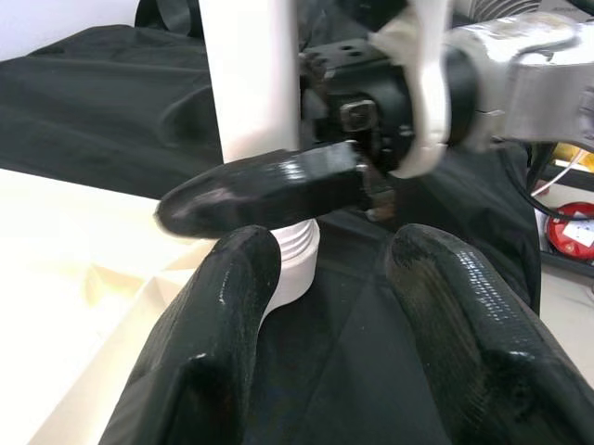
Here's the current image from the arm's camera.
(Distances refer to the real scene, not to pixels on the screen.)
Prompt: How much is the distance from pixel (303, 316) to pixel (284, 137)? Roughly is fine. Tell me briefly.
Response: About 130 mm, straight-line.

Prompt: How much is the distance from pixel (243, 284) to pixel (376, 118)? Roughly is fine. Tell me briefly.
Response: About 94 mm, straight-line.

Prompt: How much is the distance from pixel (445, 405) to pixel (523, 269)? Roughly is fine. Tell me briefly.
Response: About 253 mm, straight-line.

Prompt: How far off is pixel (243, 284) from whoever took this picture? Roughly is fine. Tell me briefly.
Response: It's roughly 74 mm from the lens.

